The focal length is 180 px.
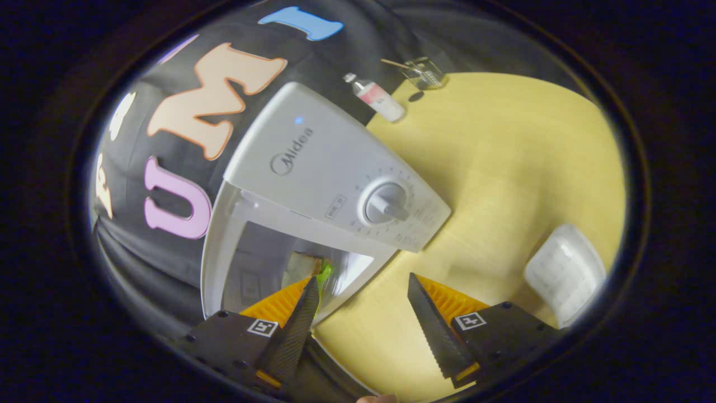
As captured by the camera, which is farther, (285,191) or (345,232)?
(345,232)

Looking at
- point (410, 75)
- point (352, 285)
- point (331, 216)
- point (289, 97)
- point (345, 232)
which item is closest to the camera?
point (289, 97)

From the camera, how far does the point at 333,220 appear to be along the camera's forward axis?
136mm

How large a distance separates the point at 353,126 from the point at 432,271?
223mm

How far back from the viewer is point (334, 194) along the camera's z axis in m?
0.125

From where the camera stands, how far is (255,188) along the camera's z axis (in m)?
0.100

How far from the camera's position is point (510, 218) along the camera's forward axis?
0.167 meters

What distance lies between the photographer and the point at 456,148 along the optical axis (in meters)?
0.261

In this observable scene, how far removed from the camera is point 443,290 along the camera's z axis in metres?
0.104

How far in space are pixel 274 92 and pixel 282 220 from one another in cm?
43.7

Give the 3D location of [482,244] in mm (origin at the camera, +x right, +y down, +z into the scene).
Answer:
(157, 55, 184)

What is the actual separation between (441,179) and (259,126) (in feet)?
0.868

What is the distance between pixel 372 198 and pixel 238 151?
10.4 cm

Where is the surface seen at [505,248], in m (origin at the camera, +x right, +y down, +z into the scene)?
(0.179, 0.059, 0.158)

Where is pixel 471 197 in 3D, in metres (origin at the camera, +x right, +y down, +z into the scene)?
(0.159, -0.013, 0.219)

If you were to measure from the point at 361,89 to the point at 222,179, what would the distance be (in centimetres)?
45.0

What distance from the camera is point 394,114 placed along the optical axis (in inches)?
14.96

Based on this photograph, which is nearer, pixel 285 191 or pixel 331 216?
pixel 285 191

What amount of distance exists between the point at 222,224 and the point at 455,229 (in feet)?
0.884

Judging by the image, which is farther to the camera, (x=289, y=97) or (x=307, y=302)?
(x=307, y=302)

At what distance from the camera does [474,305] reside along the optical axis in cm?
7.6

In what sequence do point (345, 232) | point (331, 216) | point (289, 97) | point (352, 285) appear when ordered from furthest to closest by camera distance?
point (352, 285)
point (345, 232)
point (331, 216)
point (289, 97)

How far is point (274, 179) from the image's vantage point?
0.103m
